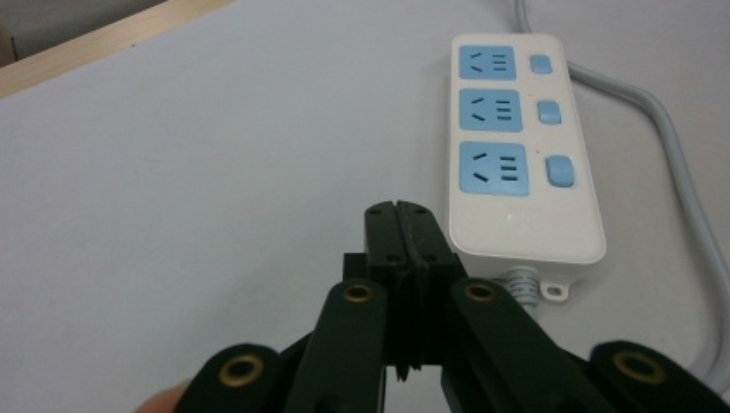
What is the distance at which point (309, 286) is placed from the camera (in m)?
0.20

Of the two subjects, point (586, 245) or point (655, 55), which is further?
point (655, 55)

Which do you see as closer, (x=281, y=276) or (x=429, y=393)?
(x=429, y=393)

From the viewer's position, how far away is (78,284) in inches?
8.43

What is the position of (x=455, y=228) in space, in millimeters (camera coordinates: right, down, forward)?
(44, 10, 182)

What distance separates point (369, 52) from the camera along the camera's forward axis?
0.993ft

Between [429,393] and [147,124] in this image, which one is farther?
[147,124]

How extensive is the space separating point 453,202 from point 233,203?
13.6 cm

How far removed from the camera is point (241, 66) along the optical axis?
1.012ft

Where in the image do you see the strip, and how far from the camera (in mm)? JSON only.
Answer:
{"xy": [519, 145], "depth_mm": 203}

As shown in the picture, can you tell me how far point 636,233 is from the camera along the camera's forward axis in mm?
199

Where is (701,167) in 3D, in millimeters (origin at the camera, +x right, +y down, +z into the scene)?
(196, -23, 217)

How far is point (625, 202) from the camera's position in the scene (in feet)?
0.69

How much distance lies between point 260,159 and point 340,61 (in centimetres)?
11.0

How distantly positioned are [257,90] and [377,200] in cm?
14.2

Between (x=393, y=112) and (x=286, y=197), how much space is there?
0.317 feet

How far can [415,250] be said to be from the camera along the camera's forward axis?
0.09 meters

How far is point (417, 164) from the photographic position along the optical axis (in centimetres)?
23.8
